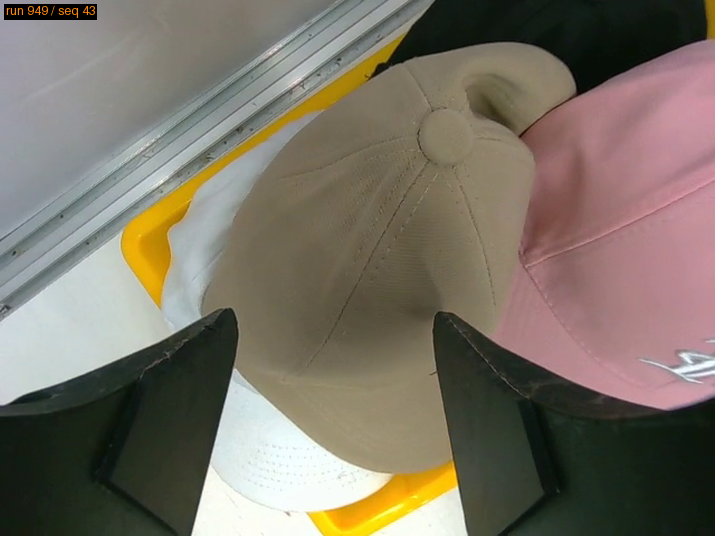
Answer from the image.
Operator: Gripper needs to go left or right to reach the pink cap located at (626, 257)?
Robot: right
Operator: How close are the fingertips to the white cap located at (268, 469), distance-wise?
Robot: 16.6 cm
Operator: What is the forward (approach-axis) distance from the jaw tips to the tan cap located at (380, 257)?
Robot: 2.8 cm
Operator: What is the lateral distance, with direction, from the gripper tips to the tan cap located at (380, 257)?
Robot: 1.7 cm right
